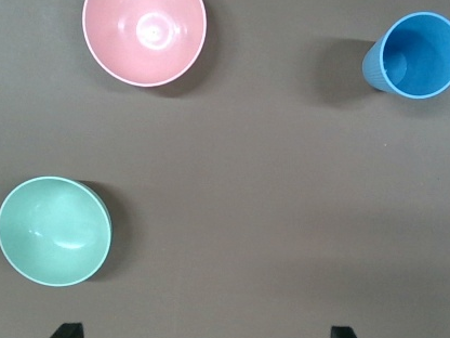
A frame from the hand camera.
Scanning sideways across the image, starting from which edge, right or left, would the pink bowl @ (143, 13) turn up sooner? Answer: left
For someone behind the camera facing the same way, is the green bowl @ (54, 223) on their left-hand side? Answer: yes
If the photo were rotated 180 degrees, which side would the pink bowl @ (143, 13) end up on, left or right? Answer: right
